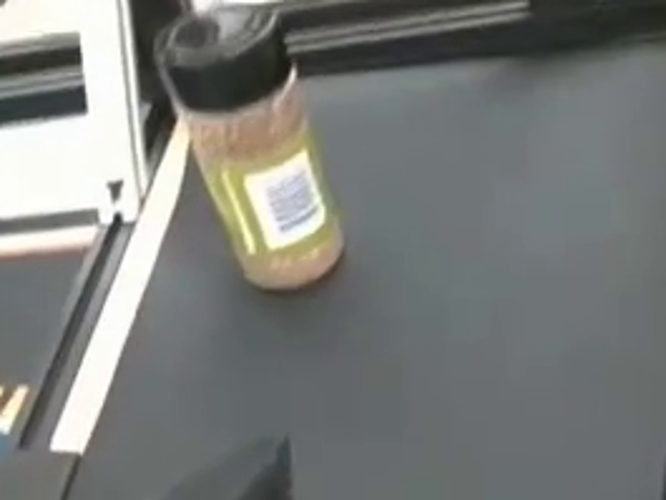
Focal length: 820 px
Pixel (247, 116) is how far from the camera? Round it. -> About 29 centimetres
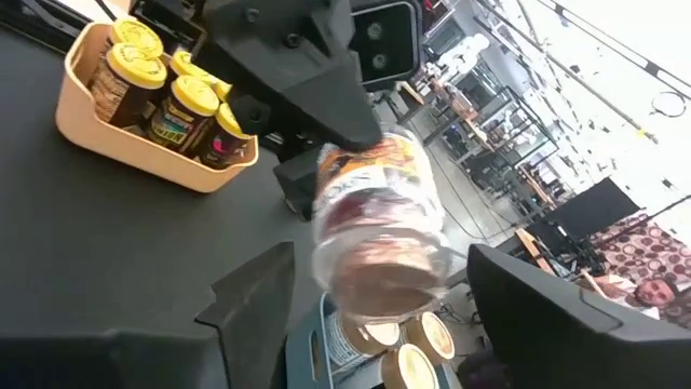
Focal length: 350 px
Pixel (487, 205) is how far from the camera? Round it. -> About 446 centimetres
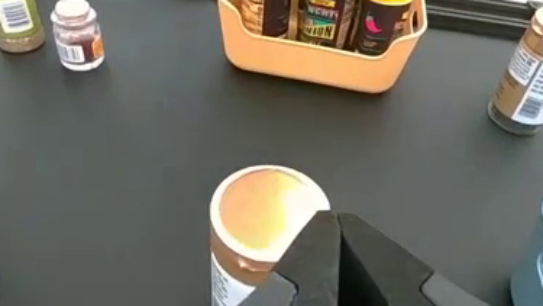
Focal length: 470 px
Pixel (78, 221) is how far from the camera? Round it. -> About 34 centimetres
